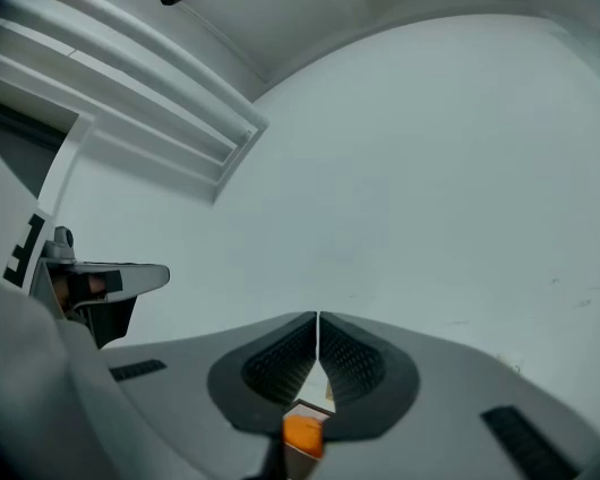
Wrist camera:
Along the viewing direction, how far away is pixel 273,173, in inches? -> 29.4 inches
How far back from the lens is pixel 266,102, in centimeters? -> 100.2 centimeters
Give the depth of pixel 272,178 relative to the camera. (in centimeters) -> 74.6 centimeters
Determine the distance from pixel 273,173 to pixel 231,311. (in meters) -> 0.666 meters
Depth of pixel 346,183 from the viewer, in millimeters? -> 511 millimeters
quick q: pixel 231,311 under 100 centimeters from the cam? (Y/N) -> Y
